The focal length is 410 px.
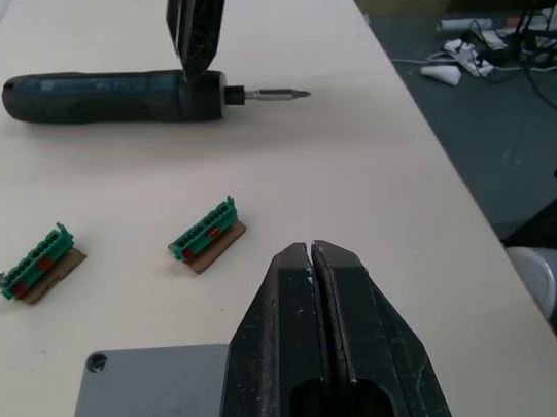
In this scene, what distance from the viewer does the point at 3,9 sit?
447 mm

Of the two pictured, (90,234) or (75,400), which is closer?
(75,400)

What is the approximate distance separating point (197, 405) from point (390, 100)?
0.276m

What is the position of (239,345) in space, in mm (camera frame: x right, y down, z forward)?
(-6, 22, 63)

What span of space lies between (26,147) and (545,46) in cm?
176.0

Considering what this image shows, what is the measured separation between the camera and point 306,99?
0.325 m

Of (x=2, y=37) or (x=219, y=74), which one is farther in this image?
(x=2, y=37)

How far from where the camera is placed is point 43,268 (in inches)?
8.44

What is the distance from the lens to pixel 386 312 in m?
0.068

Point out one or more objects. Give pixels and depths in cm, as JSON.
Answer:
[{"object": "lid", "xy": [151, 403], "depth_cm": 13.0}]

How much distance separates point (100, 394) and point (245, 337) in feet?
0.317

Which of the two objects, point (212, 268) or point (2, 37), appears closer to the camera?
point (212, 268)

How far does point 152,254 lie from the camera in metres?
0.233

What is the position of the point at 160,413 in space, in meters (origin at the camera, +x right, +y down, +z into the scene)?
(-0.039, 0.067, 0.128)

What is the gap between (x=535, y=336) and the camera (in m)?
0.200

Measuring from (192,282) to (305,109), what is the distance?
0.544 ft

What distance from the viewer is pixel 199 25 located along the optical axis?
0.836ft

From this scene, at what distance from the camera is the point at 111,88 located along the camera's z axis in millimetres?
283
